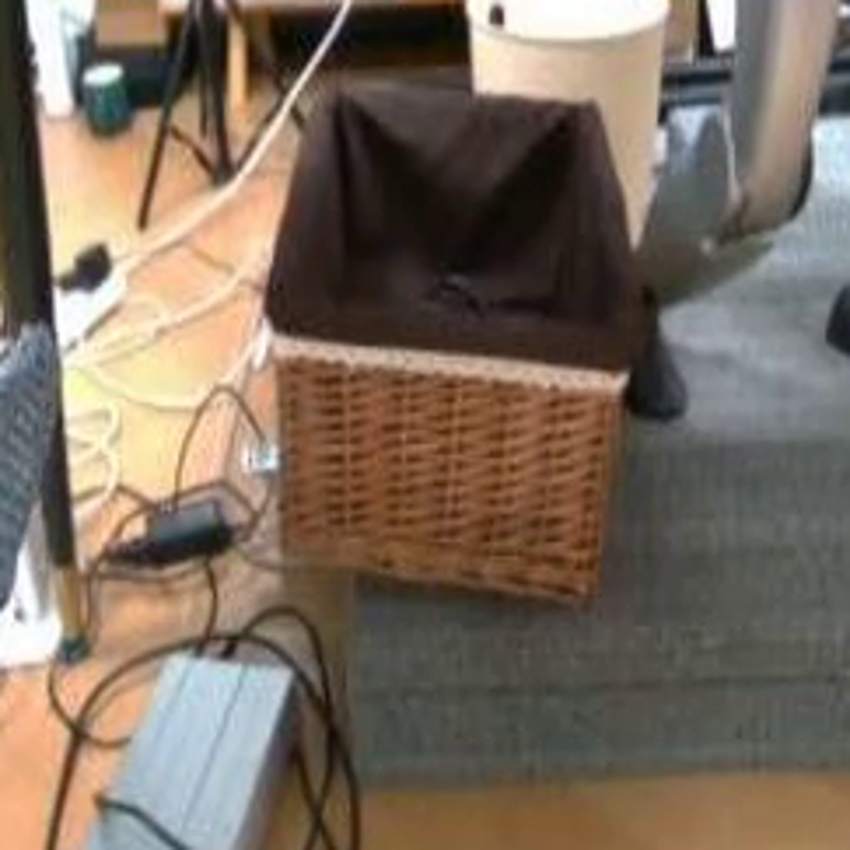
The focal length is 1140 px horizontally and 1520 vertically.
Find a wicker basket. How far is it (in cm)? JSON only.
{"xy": [428, 466], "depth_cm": 101.2}
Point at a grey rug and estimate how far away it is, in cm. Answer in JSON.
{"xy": [848, 582], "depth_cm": 105.8}
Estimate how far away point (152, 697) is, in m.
1.161
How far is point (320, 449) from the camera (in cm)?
100.8
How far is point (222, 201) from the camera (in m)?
2.057
